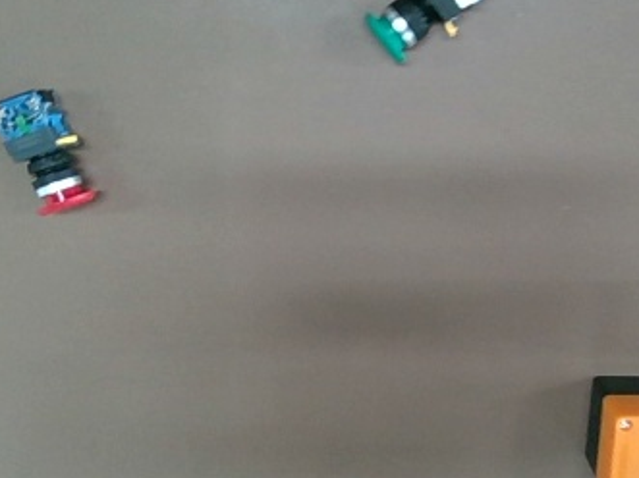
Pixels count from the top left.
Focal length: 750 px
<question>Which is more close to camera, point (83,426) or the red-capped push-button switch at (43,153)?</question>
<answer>The red-capped push-button switch at (43,153)</answer>
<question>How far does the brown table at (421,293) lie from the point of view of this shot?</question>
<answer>53.3 centimeters</answer>
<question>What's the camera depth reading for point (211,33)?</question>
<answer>50.0 centimeters</answer>
